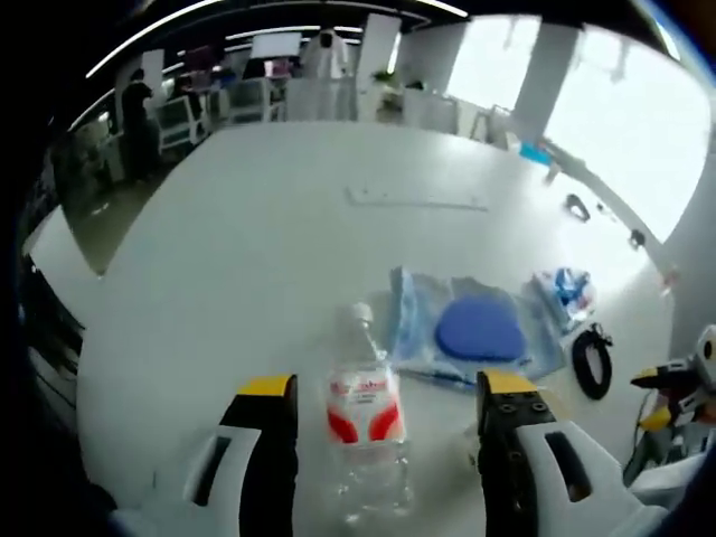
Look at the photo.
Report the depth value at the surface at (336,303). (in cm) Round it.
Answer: 24 centimetres
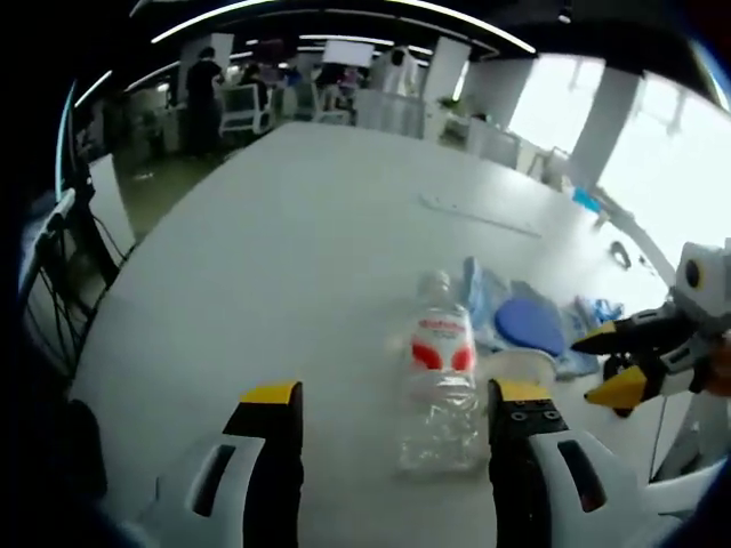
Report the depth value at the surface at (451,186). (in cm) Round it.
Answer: 52 centimetres
